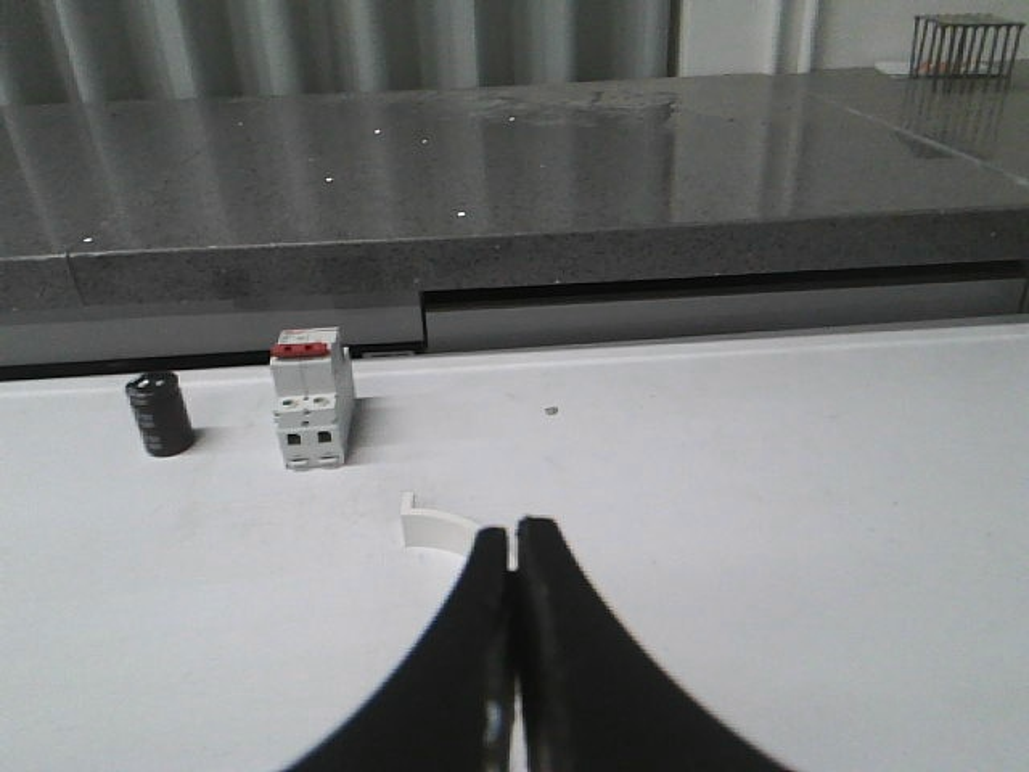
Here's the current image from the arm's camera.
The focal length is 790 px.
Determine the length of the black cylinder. Maybe 0.051 m.
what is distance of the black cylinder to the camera Looks like 0.461 m.
